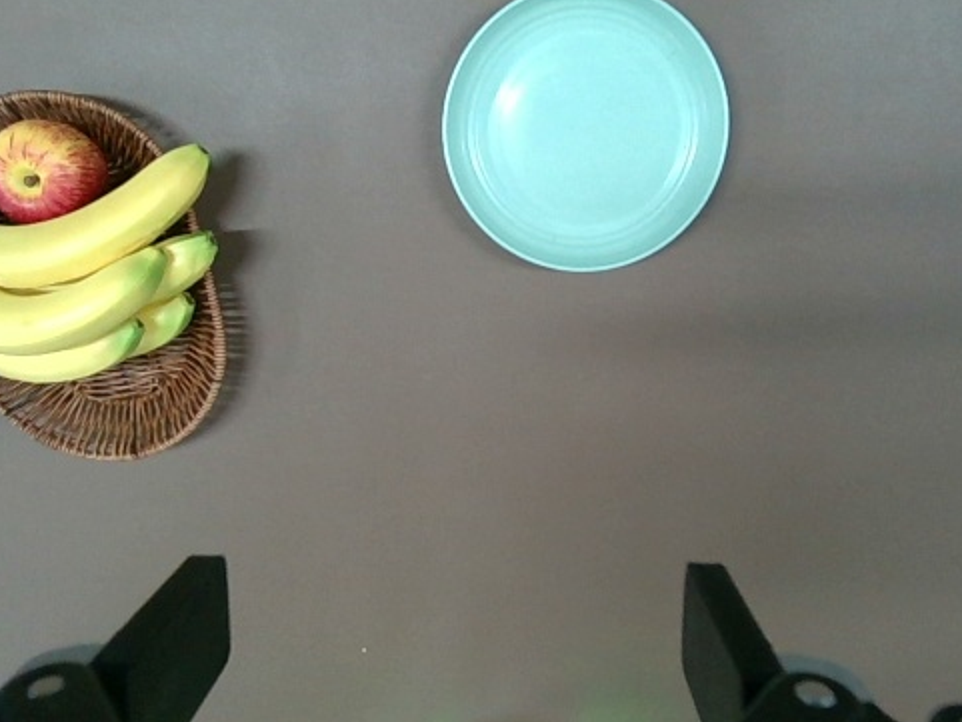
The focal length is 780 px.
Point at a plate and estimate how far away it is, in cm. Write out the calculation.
Position in the image: (587, 117)
Edge pixels: (443, 126), (729, 126)
Size in pixels = 729 - 443 = 286 px
True size ≈ 19.9 cm
Depth = focal length * true size / size in pixels = 780 * 19.9 / 286 = 54.3 cm
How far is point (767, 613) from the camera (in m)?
0.656
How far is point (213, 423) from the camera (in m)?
0.625
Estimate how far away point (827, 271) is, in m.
0.585
